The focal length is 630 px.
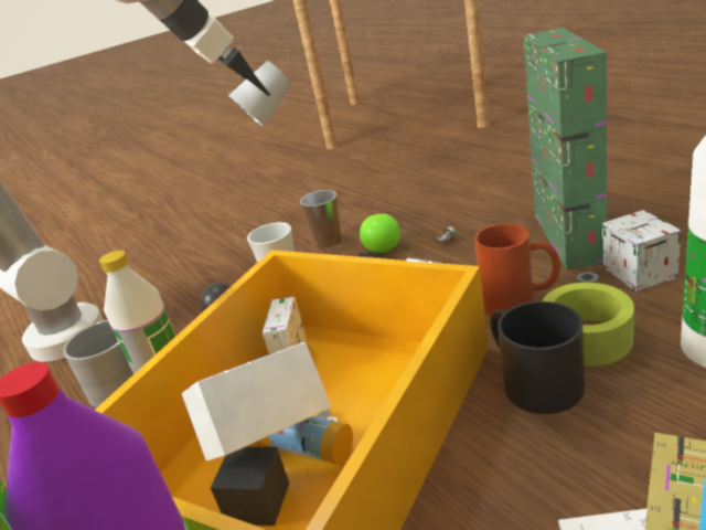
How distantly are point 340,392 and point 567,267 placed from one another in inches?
15.06

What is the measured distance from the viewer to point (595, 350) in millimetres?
713

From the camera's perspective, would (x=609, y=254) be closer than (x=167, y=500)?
No

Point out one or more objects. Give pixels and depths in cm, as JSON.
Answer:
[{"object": "mug", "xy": [510, 266], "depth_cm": 79.3}, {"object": "cup", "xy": [258, 97], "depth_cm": 115.2}, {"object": "cube", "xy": [252, 485], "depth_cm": 59.6}]

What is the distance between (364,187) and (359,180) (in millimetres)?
45

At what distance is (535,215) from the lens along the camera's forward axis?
3.476 feet

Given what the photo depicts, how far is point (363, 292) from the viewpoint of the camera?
822 mm

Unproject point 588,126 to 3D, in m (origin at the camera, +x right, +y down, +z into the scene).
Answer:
(0.300, -0.177, 0.802)

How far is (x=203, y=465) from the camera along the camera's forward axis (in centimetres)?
70.6

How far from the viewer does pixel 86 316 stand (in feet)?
3.280

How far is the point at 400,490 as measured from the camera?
58.1 cm

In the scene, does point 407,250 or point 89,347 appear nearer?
point 89,347

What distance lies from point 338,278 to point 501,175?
21.77 inches

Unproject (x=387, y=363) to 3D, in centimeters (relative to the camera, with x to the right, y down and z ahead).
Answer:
(4.4, 12.5, 79.7)

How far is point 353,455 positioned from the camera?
516 mm

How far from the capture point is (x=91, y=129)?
2342 millimetres

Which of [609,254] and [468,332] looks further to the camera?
[609,254]

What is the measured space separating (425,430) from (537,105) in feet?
1.719
